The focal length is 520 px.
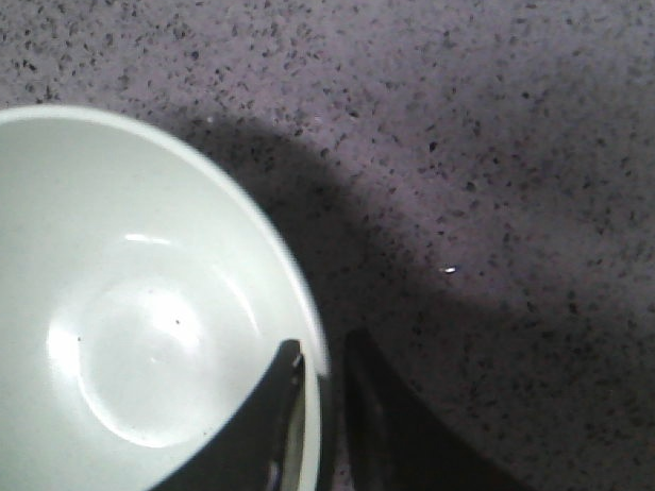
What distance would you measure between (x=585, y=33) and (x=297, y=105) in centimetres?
8.6

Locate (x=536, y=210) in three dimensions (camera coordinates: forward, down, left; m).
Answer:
(0.152, -0.010, -0.060)

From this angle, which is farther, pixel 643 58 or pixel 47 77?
pixel 47 77

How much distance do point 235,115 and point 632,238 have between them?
12.2 cm

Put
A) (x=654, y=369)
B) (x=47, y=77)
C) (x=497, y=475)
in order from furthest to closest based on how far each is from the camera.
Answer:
1. (x=47, y=77)
2. (x=654, y=369)
3. (x=497, y=475)

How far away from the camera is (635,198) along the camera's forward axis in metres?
0.148

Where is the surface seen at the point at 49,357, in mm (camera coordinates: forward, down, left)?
(160, 34, 84)

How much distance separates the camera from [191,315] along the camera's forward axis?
15.5cm

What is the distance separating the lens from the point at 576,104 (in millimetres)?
151

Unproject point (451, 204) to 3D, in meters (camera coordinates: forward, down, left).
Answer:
(0.156, -0.012, -0.037)

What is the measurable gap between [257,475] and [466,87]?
0.127 metres

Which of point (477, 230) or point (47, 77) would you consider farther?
point (47, 77)

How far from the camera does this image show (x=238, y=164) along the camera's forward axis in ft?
0.546

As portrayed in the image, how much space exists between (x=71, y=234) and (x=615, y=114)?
0.158 meters

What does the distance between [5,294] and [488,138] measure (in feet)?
0.486

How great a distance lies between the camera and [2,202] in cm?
13.8

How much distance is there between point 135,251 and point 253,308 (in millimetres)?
39

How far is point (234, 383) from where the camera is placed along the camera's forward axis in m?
0.153

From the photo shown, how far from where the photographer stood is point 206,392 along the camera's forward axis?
155mm

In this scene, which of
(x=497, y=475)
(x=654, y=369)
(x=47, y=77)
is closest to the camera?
(x=497, y=475)

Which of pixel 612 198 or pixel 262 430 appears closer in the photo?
pixel 262 430

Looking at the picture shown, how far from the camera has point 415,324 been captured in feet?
0.515

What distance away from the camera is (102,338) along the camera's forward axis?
160mm
